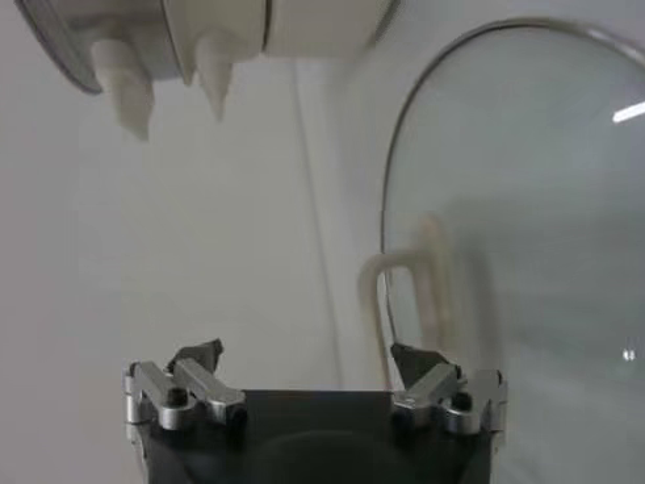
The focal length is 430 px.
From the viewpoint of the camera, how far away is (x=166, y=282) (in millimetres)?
585

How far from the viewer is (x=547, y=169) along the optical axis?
19.7 cm

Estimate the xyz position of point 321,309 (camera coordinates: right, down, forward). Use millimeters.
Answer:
(-3, 97, 622)

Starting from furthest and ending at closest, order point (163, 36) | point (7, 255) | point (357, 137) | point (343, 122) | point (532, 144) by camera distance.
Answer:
point (7, 255), point (343, 122), point (357, 137), point (163, 36), point (532, 144)

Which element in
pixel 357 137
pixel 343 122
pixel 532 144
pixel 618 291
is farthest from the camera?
pixel 343 122

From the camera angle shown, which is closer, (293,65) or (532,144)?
(532,144)

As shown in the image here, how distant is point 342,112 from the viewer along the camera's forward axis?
440 mm

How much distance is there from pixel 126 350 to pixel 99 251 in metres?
0.141

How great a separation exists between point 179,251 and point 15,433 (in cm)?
33.0

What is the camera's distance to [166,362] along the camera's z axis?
1.917ft

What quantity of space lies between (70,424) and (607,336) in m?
0.634

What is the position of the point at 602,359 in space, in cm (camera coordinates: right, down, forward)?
(11.5, 4.9, 18.6)

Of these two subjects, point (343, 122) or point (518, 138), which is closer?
point (518, 138)

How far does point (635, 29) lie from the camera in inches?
6.05

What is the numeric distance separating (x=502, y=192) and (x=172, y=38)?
20.3 centimetres

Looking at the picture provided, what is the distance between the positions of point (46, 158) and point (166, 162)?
16.0cm

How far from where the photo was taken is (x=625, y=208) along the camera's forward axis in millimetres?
165

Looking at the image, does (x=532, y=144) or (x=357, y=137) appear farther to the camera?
(x=357, y=137)

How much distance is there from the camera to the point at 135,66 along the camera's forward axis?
258 millimetres

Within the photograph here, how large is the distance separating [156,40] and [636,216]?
9.96 inches

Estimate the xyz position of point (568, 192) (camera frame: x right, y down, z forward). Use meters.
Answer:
(0.103, -0.021, 0.189)

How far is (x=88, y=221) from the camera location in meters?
0.568

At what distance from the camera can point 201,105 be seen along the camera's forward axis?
594 mm
